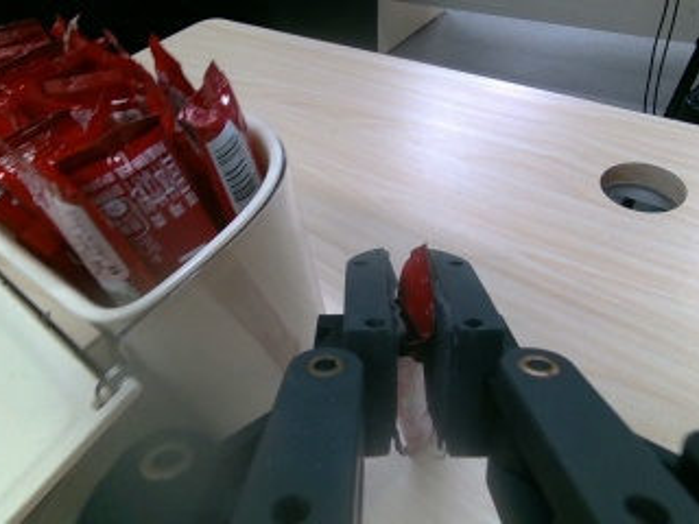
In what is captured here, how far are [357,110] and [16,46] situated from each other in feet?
0.905

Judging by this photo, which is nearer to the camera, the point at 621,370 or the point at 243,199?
the point at 243,199

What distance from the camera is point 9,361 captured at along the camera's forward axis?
0.119m

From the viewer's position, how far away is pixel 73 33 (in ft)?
0.550

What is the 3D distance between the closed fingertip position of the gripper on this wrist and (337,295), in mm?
164

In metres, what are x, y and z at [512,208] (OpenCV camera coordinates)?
(0.105, -0.035, 0.302)

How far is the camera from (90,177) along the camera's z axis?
113mm

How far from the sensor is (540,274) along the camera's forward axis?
26.3 centimetres

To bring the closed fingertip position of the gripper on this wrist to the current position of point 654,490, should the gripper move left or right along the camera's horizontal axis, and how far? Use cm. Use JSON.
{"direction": "right", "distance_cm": 1.9}

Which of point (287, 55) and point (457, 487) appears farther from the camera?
point (287, 55)

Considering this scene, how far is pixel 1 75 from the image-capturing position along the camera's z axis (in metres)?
0.159

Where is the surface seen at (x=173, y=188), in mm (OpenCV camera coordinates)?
(-45, -19, 124)

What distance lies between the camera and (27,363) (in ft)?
0.384

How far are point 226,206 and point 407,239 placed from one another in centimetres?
17.8

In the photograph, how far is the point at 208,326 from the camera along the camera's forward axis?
121 mm

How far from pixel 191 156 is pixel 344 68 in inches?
15.27

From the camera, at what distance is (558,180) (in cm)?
31.6

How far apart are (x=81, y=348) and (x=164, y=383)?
0.072ft

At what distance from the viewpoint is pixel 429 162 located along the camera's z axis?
34.9 cm

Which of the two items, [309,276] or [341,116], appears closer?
[309,276]

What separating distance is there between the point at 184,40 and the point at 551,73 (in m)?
1.482

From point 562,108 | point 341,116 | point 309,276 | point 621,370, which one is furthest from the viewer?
point 341,116

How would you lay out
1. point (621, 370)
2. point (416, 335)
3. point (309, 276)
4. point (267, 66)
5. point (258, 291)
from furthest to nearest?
1. point (267, 66)
2. point (621, 370)
3. point (309, 276)
4. point (258, 291)
5. point (416, 335)

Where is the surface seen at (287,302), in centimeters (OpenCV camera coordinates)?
(-1.9, 1.2, 14.7)

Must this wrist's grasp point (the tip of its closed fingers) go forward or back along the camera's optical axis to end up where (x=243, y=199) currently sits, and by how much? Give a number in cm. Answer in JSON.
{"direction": "forward", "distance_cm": 2.4}

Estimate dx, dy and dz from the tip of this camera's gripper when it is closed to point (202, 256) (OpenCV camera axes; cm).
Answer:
(-4.6, -0.8, -0.1)

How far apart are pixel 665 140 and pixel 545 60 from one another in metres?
1.638
